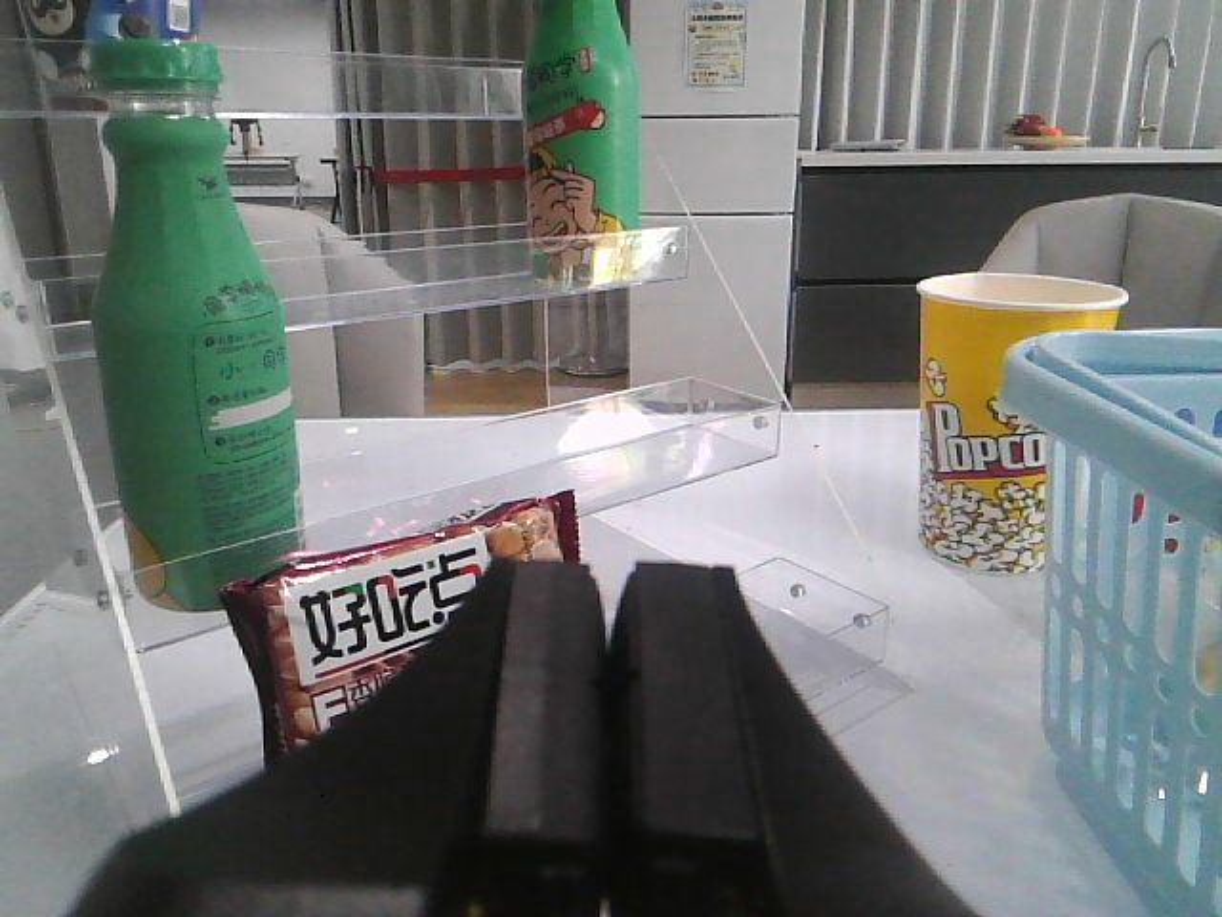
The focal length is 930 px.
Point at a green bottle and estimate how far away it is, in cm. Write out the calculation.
Pixel: (188, 314)
Endpoints: (161, 41), (216, 606)
Apparent size = √((216 − 161)² + (606 − 41)²) = 568 px
True size ≈ 19.6 cm
Distance = focal length × true size ÷ apparent size = 930 × 19.6 ÷ 568 = 32.1 cm
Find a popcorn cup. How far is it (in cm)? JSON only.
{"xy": [982, 453], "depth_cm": 57.4}
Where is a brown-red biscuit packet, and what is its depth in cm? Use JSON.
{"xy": [333, 621], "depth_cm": 32.6}
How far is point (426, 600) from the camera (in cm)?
34.5
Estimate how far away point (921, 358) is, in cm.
60.4
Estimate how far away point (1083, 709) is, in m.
0.376
